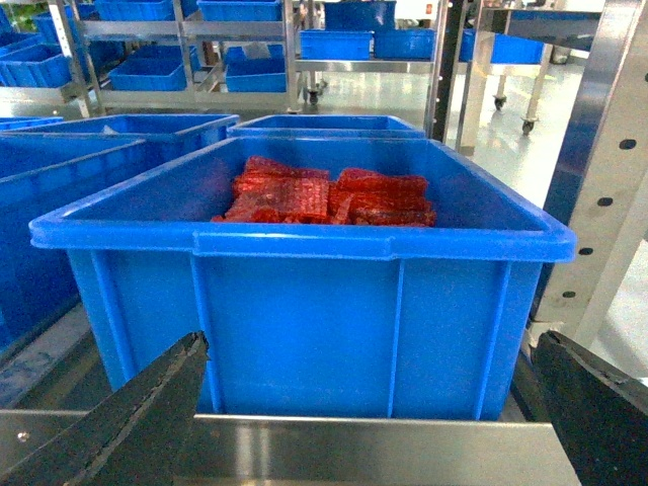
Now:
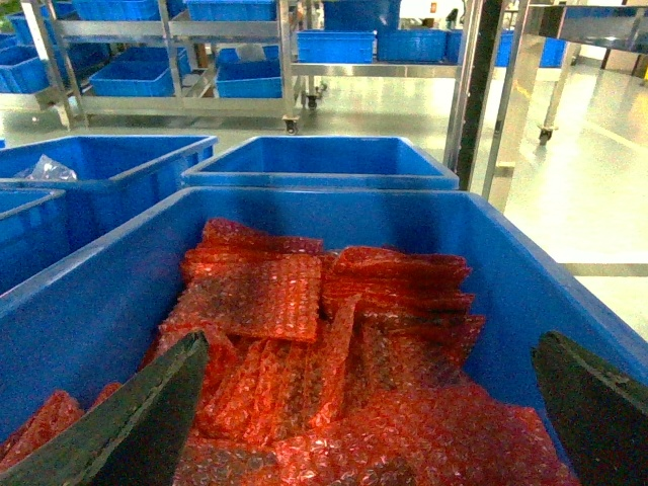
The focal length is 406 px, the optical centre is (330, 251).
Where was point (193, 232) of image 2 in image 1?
[238, 166]
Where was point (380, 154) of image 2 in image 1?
[372, 125]
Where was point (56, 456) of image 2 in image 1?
on the gripper
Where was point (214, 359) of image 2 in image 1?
[267, 216]
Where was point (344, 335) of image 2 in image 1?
[344, 212]
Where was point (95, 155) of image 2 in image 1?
[138, 130]
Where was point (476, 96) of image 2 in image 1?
[446, 78]
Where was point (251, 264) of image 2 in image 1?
[281, 182]
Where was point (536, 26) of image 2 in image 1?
[488, 25]
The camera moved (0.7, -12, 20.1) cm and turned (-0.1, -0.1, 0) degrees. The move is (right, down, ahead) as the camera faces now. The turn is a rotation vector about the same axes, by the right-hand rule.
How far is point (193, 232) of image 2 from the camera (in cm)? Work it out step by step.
In image 1: (238, 166)
Lens distortion: small
Without the rotation = (238, 166) rotated by (0.1, 0.1, 0) degrees = (239, 165)
Shift in y = 165 − 232 = -67 px
Pixels from centre = 165 − 251 = -86 px
Depth = (focal length × move down − pixels from centre × move ahead) ÷ shift = (406 × (-12) − (-86) × 20.1) ÷ (-67) = (-4872 − (-1728.6)) ÷ (-67) = -3143.4 ÷ (-67) = 46.9 cm
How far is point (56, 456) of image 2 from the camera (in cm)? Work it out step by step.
In image 1: it moves with the camera, so can't triangulate
Estimated depth ≈ 6.1 cm
